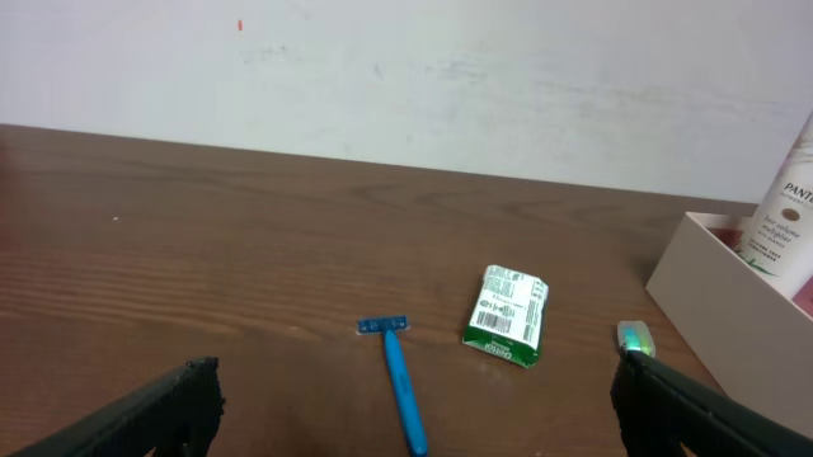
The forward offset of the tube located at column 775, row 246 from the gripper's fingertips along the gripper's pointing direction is 20 cm.
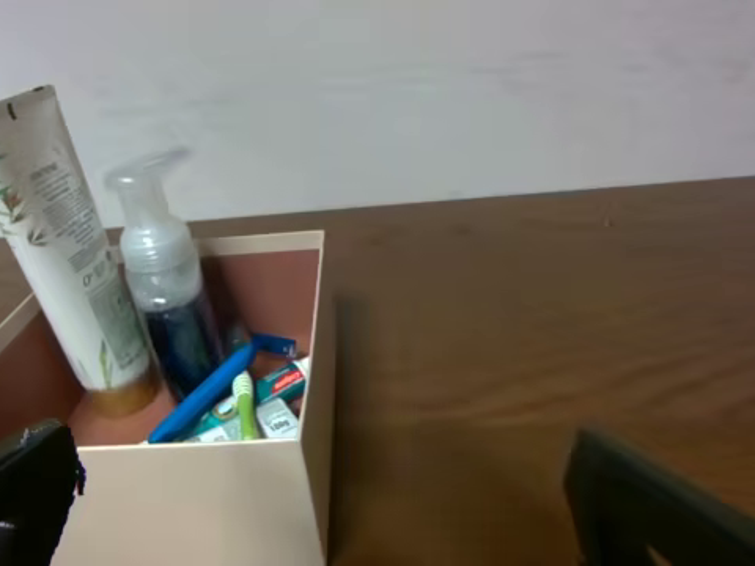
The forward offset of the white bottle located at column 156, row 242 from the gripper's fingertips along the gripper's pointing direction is 20 cm.
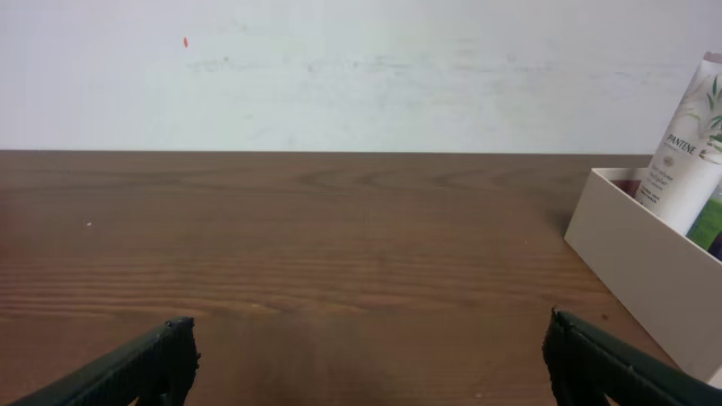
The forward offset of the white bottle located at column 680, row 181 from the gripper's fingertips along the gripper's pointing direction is 21 cm.
